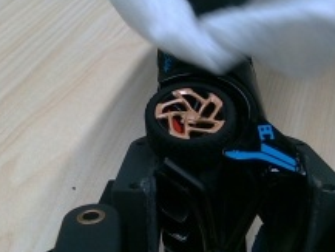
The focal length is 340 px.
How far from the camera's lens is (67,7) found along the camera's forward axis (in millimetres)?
244

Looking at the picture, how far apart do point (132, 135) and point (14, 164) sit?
5.4cm

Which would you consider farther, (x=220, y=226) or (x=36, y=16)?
(x=36, y=16)

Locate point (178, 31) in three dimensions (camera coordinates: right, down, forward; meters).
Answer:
(0.003, -0.022, 0.080)

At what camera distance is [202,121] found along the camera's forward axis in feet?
0.267

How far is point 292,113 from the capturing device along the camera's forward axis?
0.165 metres

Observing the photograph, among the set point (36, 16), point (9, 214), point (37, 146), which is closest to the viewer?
point (9, 214)

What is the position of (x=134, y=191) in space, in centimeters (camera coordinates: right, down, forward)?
(-0.7, 1.4, 7.1)

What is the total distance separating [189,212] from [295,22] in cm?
5.1

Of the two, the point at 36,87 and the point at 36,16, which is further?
the point at 36,16

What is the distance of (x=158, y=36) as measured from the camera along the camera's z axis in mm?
81

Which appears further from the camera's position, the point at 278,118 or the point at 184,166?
the point at 278,118

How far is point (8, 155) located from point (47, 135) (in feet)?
0.063

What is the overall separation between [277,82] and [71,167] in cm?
11.5

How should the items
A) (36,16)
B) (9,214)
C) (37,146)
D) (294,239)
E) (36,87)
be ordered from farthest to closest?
(36,16) > (36,87) > (37,146) > (9,214) > (294,239)

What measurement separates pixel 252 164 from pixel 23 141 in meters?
0.123

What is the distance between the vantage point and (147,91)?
18.2 cm

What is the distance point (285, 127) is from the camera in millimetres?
160

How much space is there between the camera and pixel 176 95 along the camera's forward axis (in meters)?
0.086

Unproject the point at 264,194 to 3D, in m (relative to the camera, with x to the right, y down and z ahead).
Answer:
(0.024, 0.016, 0.079)

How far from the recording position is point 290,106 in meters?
0.169

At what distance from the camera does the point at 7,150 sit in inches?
6.33

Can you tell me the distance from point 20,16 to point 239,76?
0.200 metres
